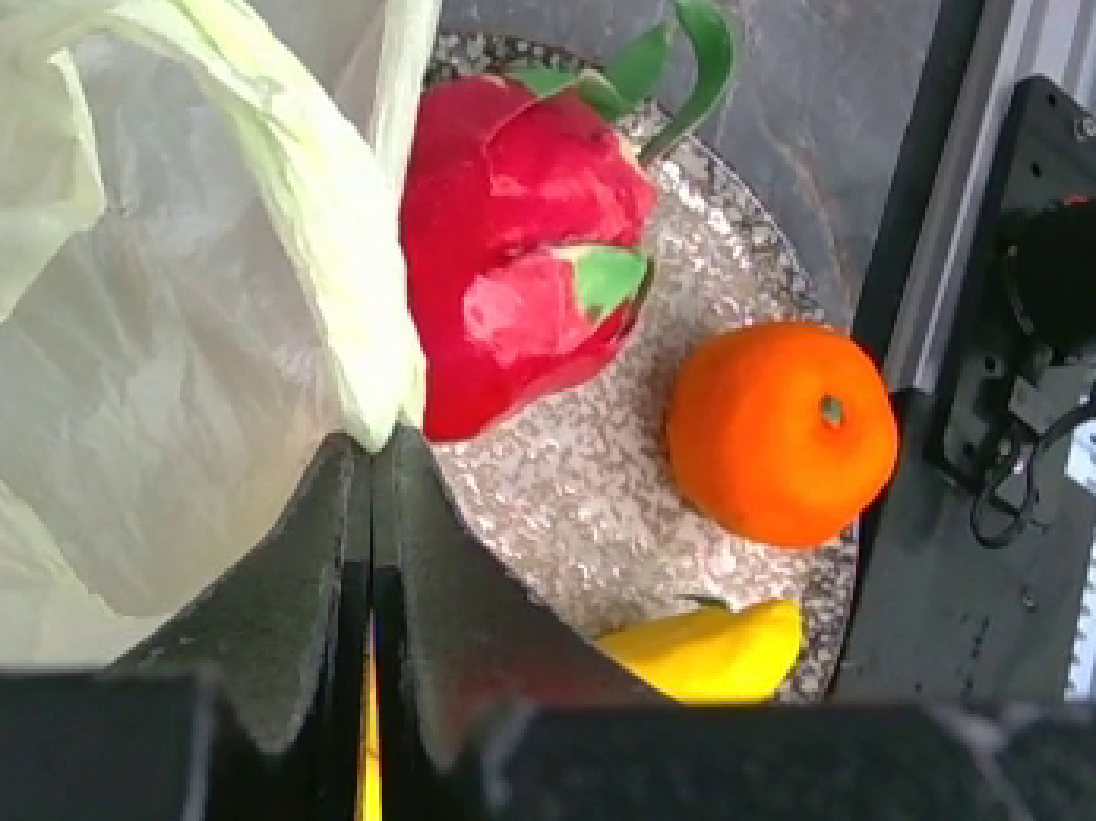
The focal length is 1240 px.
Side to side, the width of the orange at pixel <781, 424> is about 7 cm.
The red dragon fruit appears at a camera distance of 31 cm.
